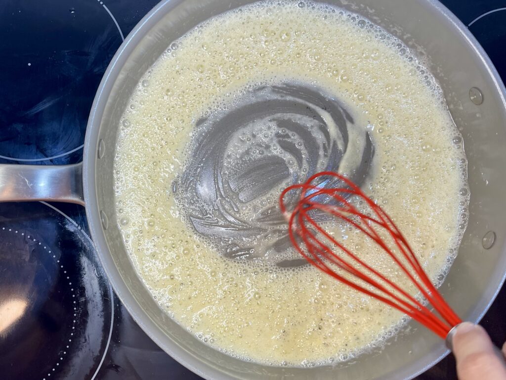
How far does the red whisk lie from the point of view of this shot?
It's roughly 16.7 inches from the lens.
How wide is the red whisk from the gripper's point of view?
Around 2.2 inches across.
